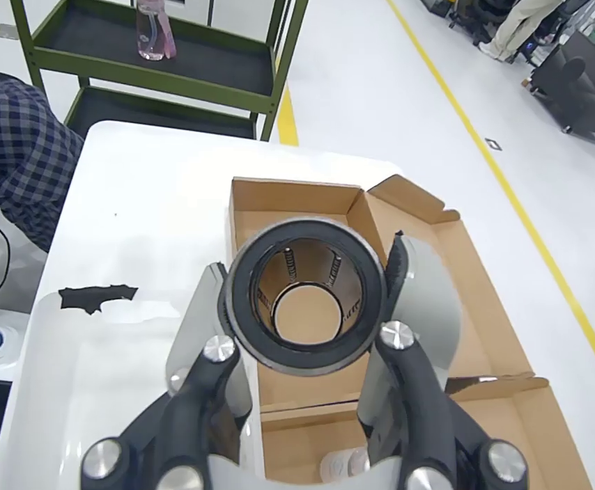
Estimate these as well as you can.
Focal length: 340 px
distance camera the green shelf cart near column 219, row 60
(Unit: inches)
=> 43.2 inches
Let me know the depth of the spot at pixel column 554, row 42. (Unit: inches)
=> 124.3 inches
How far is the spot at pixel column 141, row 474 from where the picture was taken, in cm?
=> 6.8 centimeters
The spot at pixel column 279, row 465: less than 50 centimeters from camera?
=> yes
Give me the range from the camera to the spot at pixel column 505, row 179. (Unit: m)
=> 1.880 meters
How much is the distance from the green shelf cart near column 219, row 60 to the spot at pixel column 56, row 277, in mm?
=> 924 millimeters
